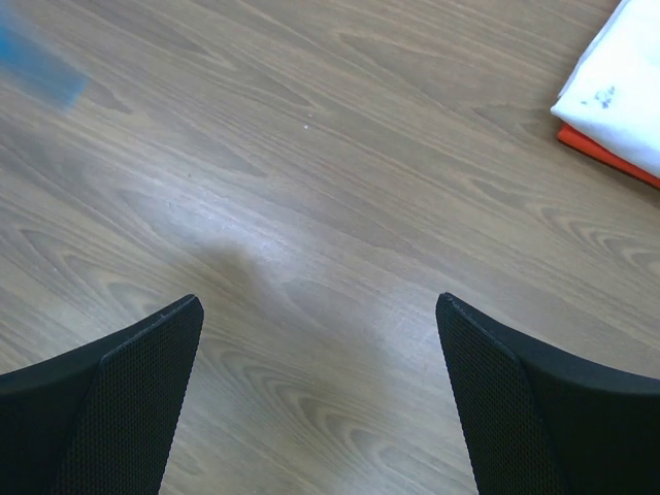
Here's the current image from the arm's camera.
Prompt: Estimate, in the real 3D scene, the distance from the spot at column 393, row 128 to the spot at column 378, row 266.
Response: I'd say 11.6 cm.

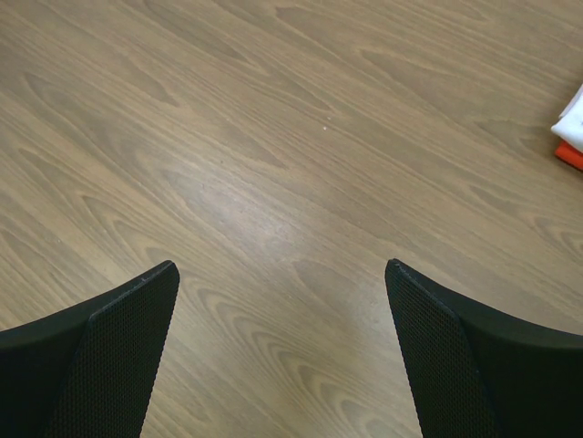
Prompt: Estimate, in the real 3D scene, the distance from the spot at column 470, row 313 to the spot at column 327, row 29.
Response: I'd say 36.0 cm.

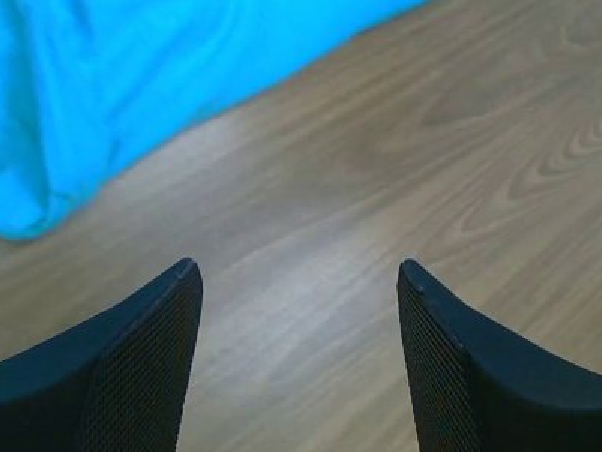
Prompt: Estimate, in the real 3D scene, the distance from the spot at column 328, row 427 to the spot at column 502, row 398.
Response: I'd say 23.5 cm.

